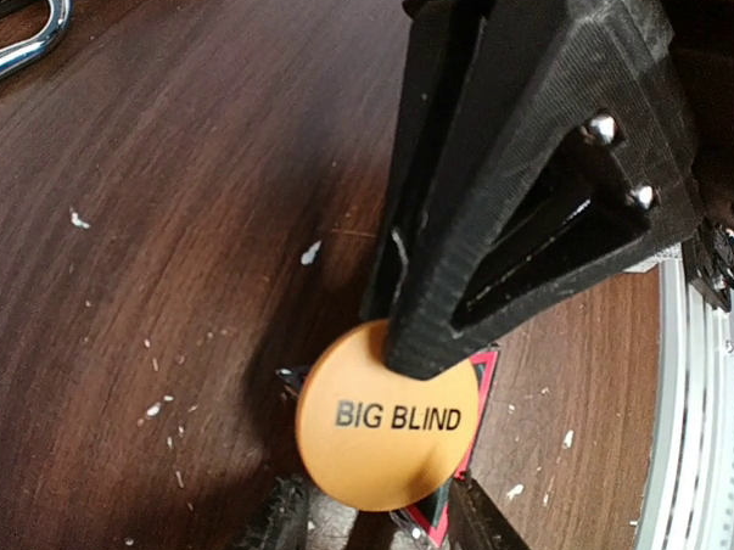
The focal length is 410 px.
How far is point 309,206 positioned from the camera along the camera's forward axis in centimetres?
12.3

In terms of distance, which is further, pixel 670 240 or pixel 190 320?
pixel 190 320

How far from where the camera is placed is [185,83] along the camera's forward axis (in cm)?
11.9

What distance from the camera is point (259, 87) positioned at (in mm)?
130

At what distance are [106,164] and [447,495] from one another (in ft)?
0.445

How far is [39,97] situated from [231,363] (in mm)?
110

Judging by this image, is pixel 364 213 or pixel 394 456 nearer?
pixel 394 456

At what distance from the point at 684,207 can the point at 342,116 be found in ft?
0.368

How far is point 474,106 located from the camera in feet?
0.203

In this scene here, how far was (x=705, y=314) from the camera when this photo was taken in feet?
0.696

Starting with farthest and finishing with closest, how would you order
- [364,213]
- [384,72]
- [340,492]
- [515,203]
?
[384,72] → [364,213] → [340,492] → [515,203]

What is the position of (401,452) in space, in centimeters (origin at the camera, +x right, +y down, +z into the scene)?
(0.8, 4.1, 9.0)

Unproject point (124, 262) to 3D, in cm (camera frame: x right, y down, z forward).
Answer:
(-6.5, -0.4, 9.6)

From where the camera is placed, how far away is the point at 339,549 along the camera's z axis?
94 mm

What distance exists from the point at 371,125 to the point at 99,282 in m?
0.104

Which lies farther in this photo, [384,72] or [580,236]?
[384,72]

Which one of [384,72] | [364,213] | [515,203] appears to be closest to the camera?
[515,203]

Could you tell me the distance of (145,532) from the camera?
77mm

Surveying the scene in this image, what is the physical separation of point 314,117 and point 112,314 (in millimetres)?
91

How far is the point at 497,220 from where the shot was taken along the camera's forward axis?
6.5cm

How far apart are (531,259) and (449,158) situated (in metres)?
0.032

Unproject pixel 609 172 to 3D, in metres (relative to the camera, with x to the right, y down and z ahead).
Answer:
(0.045, -0.020, 0.066)

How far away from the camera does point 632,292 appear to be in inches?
7.05
